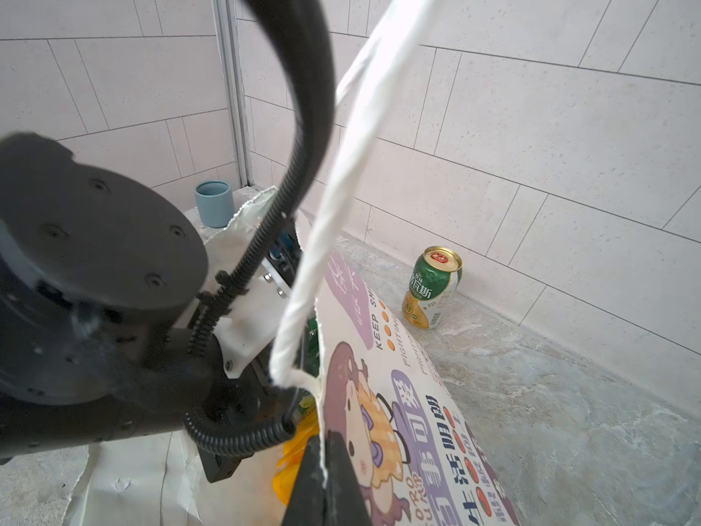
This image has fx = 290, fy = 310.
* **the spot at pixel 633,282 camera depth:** 16.9 inches
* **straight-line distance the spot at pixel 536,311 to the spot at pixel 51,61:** 34.8 inches
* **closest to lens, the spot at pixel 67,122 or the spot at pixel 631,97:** the spot at pixel 631,97
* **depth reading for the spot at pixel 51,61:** 18.0 inches
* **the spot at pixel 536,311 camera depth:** 20.5 inches
